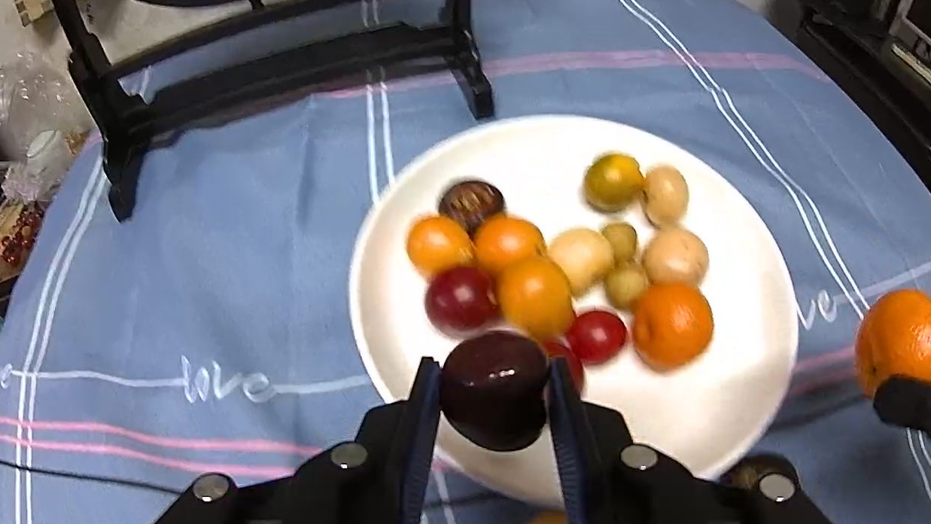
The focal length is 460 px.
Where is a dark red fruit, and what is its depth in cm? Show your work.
Position in the image: (597, 336)
Edge pixels: (579, 314), (615, 356)
Size in the image = √((615 - 579)² + (356 - 314)²) = 55 px
Actual size ≈ 2.8 cm
Depth = focal length × actual size / size in the image = 460 × 2.8 / 55 = 23.4 cm
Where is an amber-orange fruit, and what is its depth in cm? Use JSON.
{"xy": [673, 315], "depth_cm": 21.0}
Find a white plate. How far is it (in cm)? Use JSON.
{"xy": [702, 413], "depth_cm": 21.5}
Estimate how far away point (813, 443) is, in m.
0.202
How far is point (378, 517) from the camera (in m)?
0.067
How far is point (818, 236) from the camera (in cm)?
28.4
